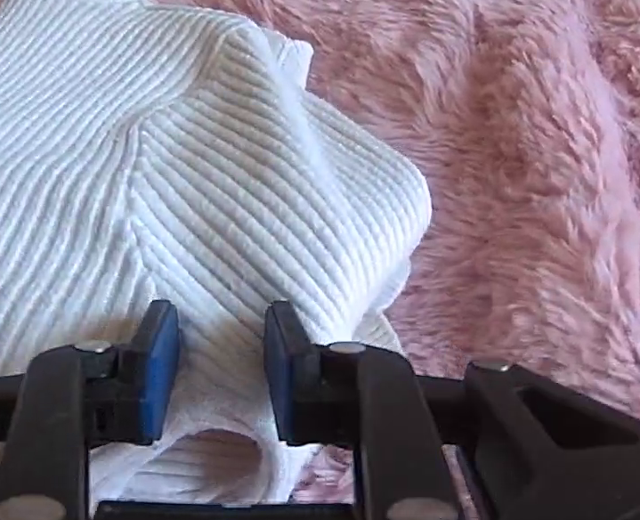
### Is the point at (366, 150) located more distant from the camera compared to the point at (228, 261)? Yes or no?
Yes.

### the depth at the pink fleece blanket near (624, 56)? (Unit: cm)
Around 27.3 cm.

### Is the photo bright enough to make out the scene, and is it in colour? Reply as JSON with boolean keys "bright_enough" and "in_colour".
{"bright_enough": true, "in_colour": true}

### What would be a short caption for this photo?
Gripper over a white ribbed garment on pink fluff

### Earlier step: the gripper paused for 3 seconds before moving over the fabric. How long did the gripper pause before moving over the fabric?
3 seconds

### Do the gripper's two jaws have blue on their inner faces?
Yes, both jaws have blue inner faces.

